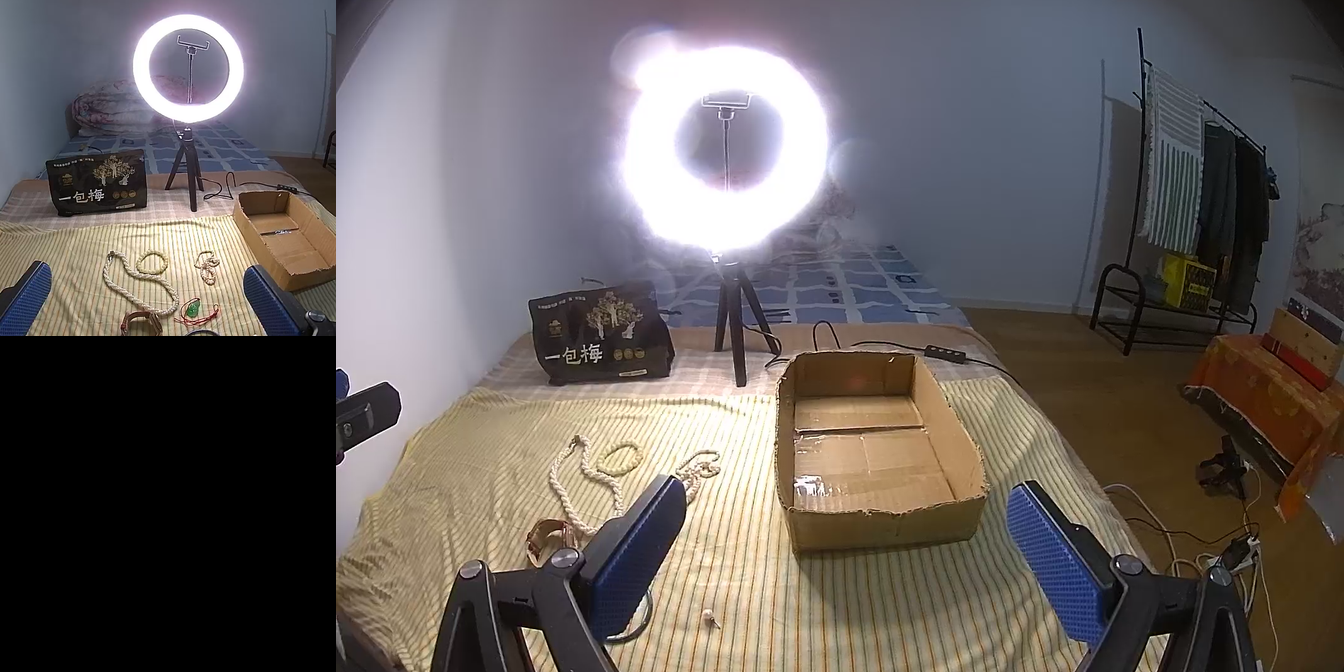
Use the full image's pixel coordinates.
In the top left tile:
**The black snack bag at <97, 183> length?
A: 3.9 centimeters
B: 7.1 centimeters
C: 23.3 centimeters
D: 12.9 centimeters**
C

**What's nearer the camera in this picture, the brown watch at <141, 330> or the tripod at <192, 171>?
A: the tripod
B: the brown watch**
B

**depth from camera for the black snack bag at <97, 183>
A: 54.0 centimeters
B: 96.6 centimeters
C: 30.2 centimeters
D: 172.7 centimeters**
A

